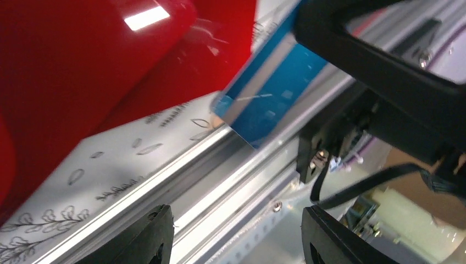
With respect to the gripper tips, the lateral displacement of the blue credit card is 0.4 in right.
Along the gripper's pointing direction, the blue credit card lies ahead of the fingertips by 1.5 in.
